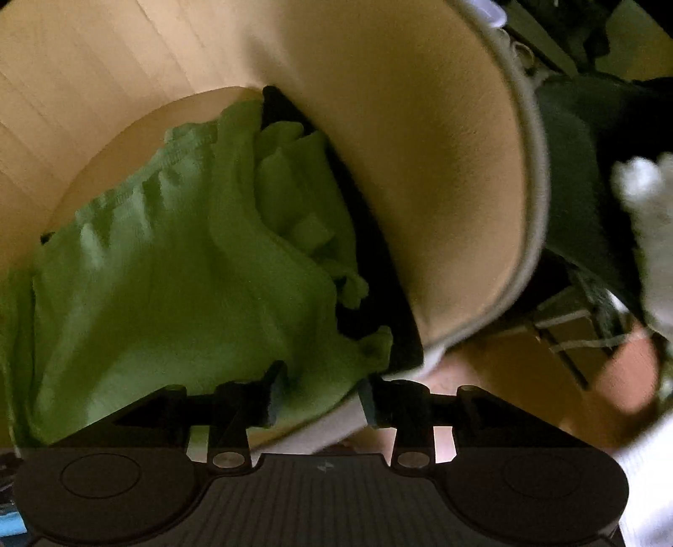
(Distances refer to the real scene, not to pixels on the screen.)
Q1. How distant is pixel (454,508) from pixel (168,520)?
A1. Roughly 4.5cm in a straight line.

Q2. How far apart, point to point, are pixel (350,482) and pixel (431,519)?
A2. Around 1.6cm.

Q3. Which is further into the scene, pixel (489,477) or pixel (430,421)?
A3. My answer is pixel (430,421).

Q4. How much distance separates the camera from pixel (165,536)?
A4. Somewhere near 3.1cm.

